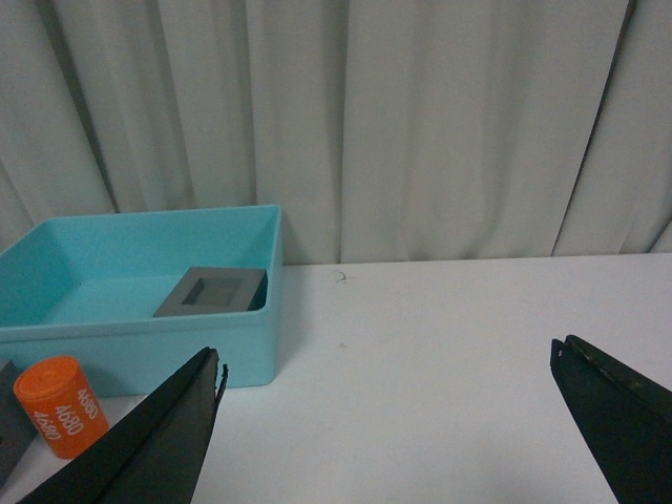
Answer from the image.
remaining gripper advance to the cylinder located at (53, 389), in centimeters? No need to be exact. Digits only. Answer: 16
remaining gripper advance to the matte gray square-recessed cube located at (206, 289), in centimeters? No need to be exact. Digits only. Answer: 30
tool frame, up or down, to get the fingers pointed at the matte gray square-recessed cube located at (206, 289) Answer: down
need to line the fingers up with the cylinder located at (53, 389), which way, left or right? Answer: left
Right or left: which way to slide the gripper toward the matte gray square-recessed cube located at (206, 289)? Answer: left
